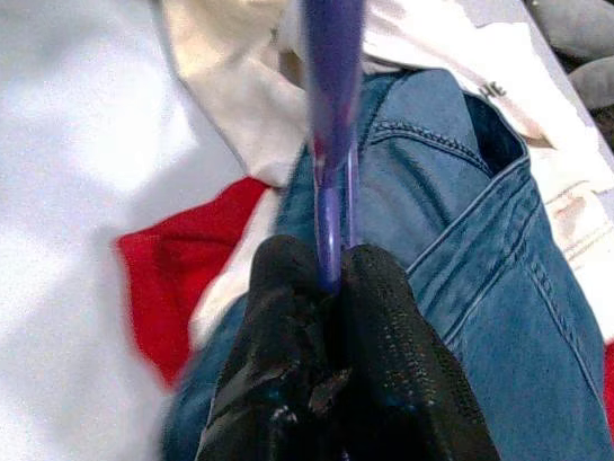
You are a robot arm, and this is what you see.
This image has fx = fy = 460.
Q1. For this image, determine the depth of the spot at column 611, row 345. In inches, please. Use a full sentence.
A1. The spot at column 611, row 345 has a depth from the camera of 13.8 in.

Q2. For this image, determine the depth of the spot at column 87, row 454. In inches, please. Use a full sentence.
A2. The spot at column 87, row 454 has a depth from the camera of 7.7 in.

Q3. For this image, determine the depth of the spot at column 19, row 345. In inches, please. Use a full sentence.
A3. The spot at column 19, row 345 has a depth from the camera of 8.0 in.

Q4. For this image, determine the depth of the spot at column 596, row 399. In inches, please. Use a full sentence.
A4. The spot at column 596, row 399 has a depth from the camera of 9.6 in.

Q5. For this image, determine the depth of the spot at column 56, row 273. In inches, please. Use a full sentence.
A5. The spot at column 56, row 273 has a depth from the camera of 8.8 in.

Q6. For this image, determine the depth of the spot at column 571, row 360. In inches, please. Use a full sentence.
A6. The spot at column 571, row 360 has a depth from the camera of 9.4 in.

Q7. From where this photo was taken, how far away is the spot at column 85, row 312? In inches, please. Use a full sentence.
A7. Measured from the camera, the spot at column 85, row 312 is 8.7 in away.

